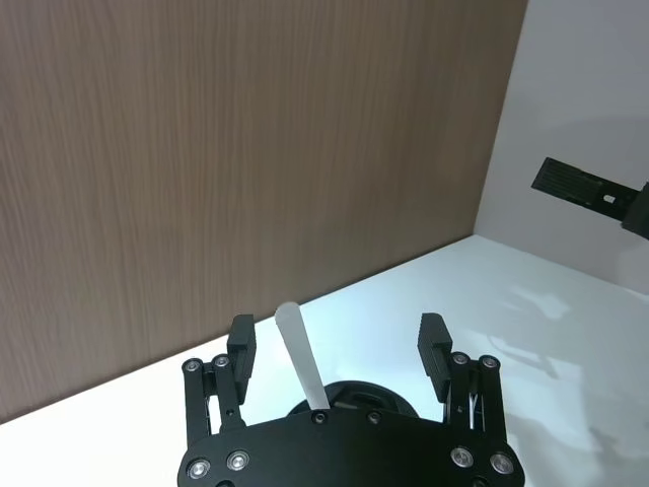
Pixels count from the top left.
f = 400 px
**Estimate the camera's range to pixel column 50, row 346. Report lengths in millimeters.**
Roughly 325 mm.

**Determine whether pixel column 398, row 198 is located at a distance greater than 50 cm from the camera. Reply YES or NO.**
YES.

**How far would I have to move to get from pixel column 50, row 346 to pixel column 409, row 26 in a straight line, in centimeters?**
Roughly 49.7 cm.

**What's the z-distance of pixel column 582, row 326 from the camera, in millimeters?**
Roughly 532 mm.

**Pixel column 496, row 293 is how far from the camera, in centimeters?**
Roughly 59.7 cm.

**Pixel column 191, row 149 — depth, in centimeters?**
Roughly 34.8 cm.

